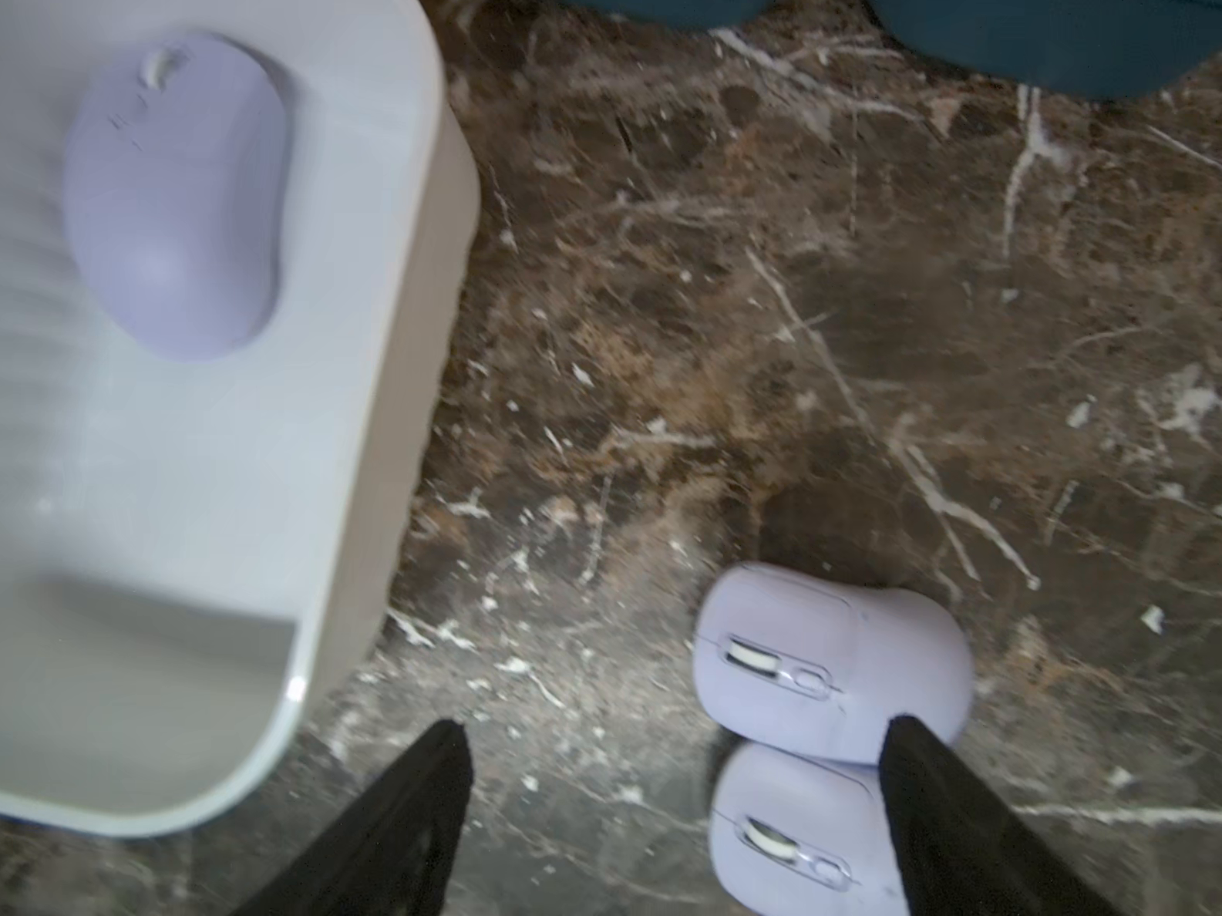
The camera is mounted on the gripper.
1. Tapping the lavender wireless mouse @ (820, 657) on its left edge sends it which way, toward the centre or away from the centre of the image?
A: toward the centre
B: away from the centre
B
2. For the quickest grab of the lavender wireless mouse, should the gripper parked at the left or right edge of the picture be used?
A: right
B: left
A
